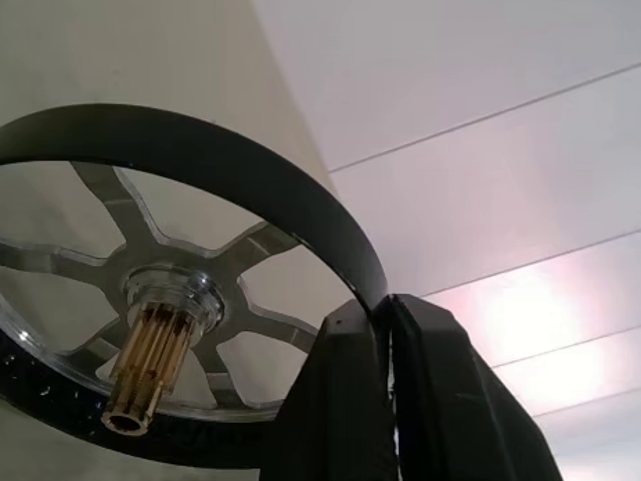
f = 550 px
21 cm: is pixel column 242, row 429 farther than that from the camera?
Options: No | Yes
No
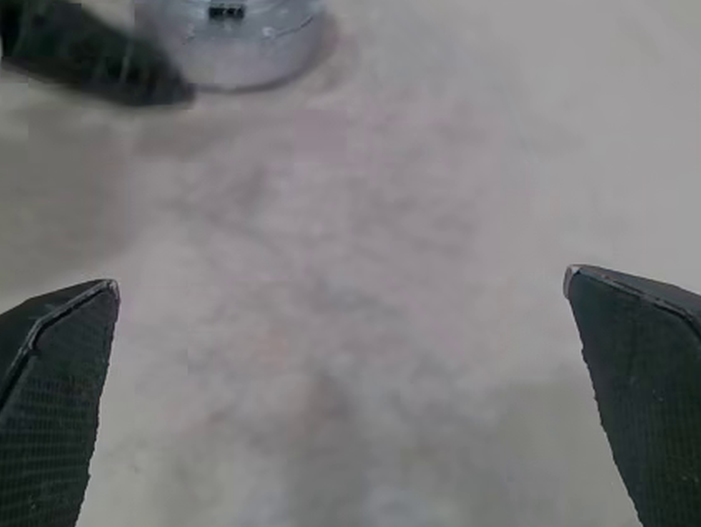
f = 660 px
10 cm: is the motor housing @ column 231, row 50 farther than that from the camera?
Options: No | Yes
Yes
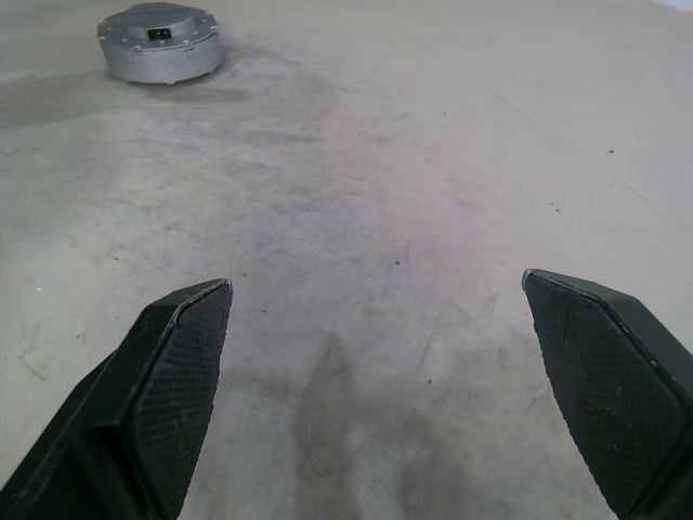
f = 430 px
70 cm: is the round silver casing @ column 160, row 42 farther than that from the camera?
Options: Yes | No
No
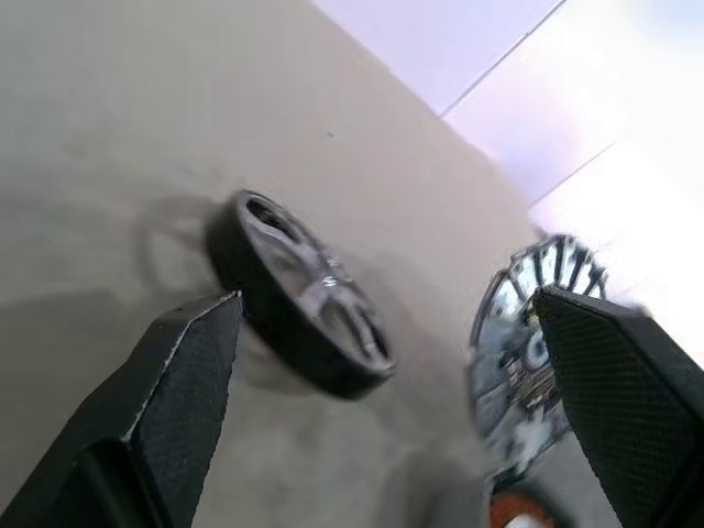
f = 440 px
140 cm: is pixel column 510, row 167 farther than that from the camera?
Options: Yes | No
No
